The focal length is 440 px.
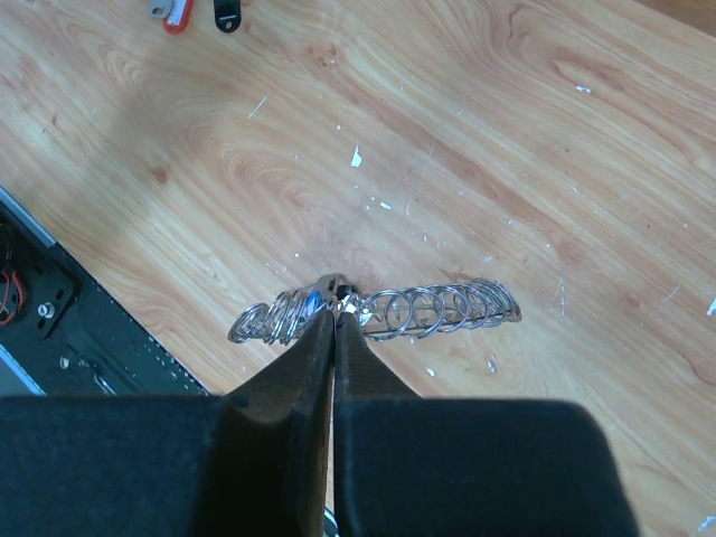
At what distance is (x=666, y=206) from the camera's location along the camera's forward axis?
0.275 m

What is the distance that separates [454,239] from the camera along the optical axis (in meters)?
0.309

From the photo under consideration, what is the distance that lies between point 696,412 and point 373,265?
0.750ft

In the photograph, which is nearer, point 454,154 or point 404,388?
point 404,388

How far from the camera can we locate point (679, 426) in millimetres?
275

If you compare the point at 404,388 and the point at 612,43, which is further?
the point at 612,43

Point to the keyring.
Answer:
(448, 304)

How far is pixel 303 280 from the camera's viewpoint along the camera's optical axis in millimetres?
339

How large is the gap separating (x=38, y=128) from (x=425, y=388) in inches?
16.71

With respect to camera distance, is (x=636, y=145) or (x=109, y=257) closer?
(x=636, y=145)

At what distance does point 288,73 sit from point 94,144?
0.639ft

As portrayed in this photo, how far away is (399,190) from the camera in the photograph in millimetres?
319

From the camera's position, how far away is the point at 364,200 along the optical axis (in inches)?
12.84

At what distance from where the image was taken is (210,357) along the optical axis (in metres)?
0.362

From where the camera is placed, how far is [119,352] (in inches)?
15.21

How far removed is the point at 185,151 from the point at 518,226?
0.273m

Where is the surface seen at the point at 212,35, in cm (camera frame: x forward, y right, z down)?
(35.8, -11.8, -19.1)

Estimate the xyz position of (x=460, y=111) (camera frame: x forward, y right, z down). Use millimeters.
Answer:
(307, 75, -109)
